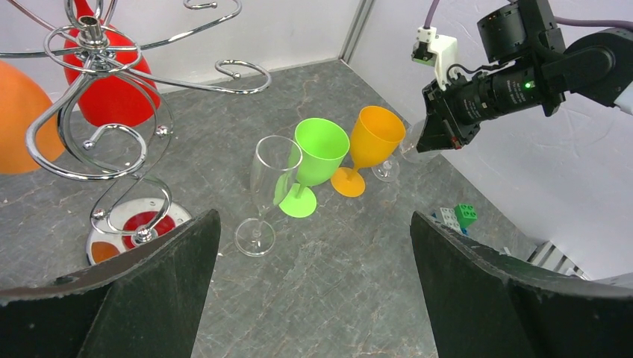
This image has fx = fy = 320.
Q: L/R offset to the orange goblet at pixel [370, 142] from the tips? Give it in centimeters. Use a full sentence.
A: The sideways correction needed to align the end effector with the orange goblet at pixel [370, 142] is 8.4cm right.
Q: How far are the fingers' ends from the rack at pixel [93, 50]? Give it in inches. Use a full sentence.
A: From the end effector fingertips to the rack at pixel [93, 50] it is 8.0in.
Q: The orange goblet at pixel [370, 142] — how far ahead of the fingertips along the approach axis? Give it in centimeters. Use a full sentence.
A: The fingertips would draw level with the orange goblet at pixel [370, 142] after a forward move of 30.2cm.
